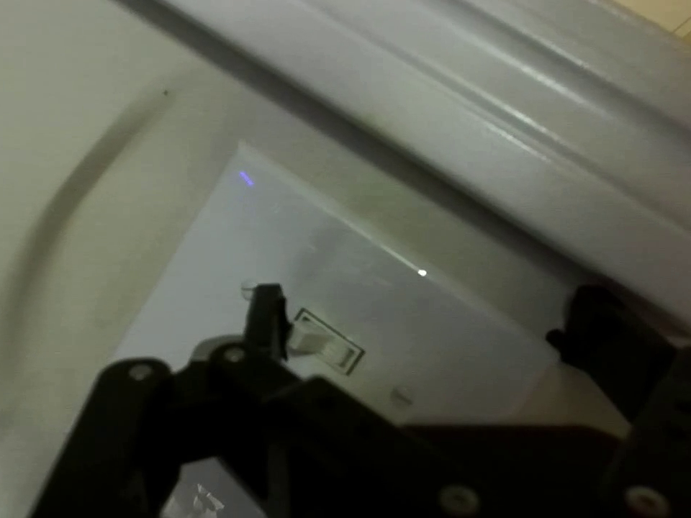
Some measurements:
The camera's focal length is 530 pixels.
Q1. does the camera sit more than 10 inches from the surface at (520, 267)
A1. no

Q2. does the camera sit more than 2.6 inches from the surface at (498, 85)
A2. yes

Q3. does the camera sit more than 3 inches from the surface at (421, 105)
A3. yes

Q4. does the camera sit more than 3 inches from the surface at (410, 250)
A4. yes

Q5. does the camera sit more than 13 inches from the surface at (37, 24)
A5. no

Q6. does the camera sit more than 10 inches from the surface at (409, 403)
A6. no

